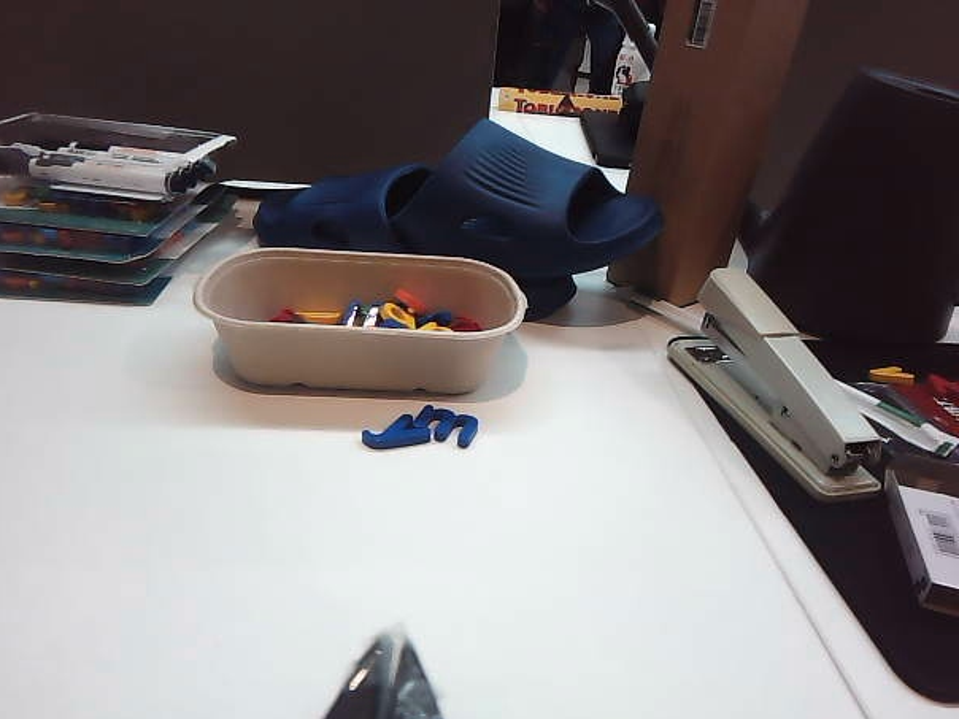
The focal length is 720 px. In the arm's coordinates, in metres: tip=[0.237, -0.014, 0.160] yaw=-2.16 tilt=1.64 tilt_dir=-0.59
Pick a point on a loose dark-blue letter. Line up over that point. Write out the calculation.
Loose dark-blue letter: at (421, 426)
Where the gripper would land: below the image
Error right in the image ~ -0.009 m
Error up in the image ~ 0.263 m
Image right, in the arm's axes = (cos(yaw), sin(yaw)) = (cos(-2.16), sin(-2.16)) = (-0.556, -0.831)
Image up, in the arm's axes = (-sin(yaw), cos(yaw)) = (0.831, -0.556)
Move = error right * image right + error up * image up = -0.009 * (-0.556, -0.831) + 0.263 * (0.831, -0.556) = (0.224, -0.139) m
Target = tip + move = (0.237, -0.014) + (0.224, -0.139) = (0.461, -0.153) m
Distance to move = sqrt(0.224**2 + (-0.139)**2) = 0.264 m
Lined up already (within 0.02 m)? 0.264 >= 0.02, so no
